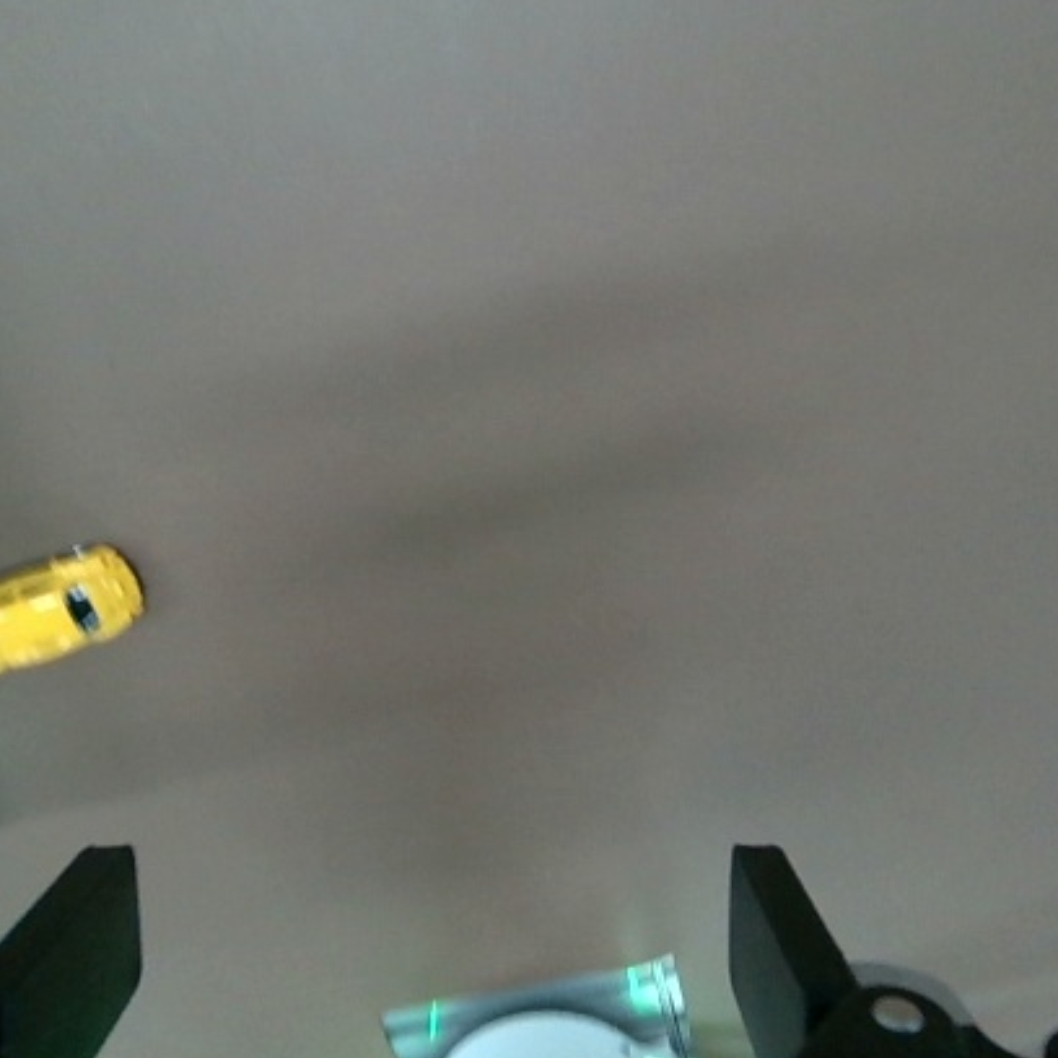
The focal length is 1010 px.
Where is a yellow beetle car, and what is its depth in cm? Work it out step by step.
Location: (22, 615)
Endpoints: (24, 566), (52, 660)
Size in pixels = √((52 − 24)² + (660 − 566)²) = 98 px
True size ≈ 5.1 cm
Depth = focal length × true size ÷ size in pixels = 1010 × 5.1 ÷ 98 = 52.6 cm
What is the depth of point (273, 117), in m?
0.453
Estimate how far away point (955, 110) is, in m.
0.461
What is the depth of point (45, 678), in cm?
55.7
